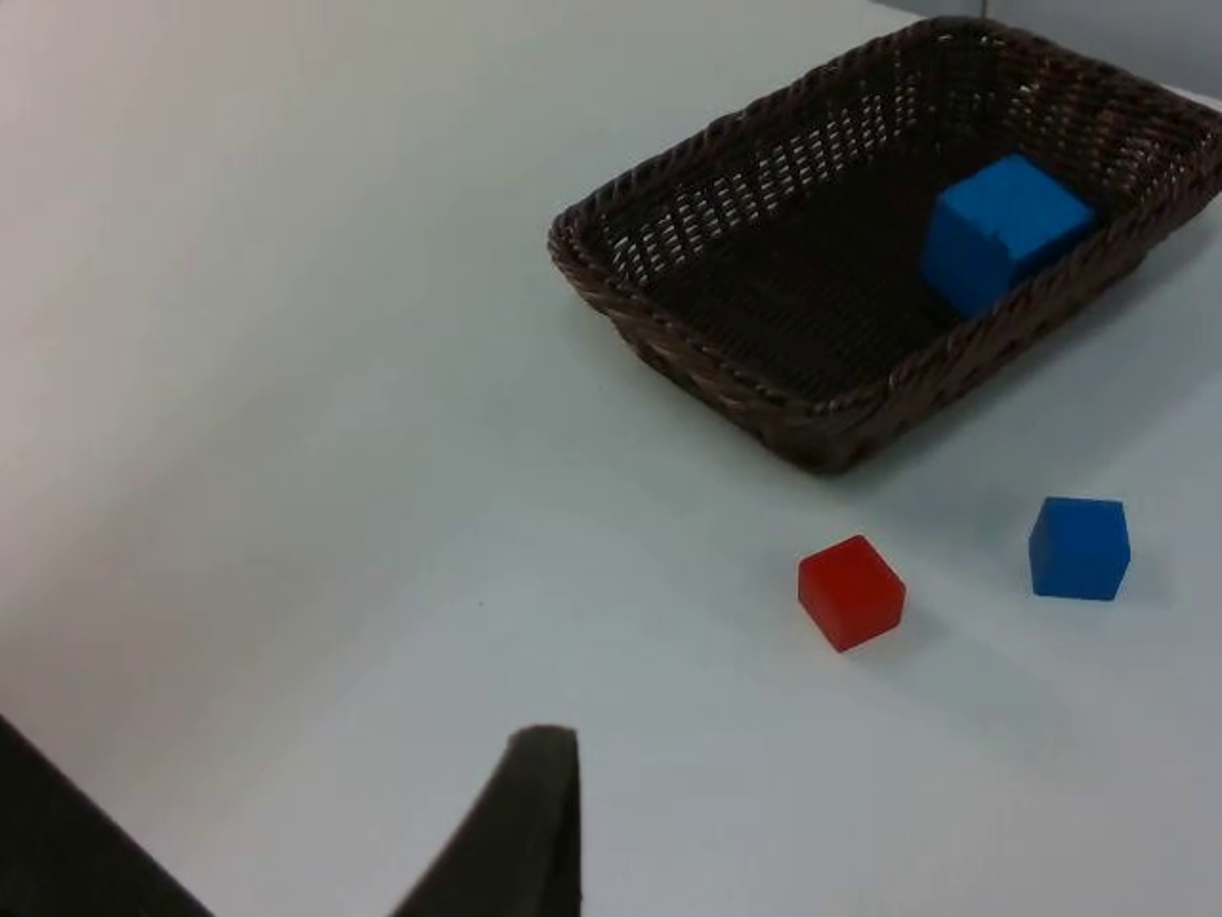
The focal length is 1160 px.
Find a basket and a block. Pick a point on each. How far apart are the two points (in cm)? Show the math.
Basket: at (707, 352), depth ≈ 47.1 cm
Block: at (1003, 230), depth ≈ 50.8 cm
Difference across the image ≈ 14.3 cm
Depth difference = 50.8 − 47.1 = 3.7 cm
Total distance = √(difference across the image² + depth difference²) = √(14.3² + 3.7²) = 14.8 cm
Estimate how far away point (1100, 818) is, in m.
0.403
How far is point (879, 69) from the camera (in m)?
0.607
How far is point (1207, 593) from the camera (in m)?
0.460
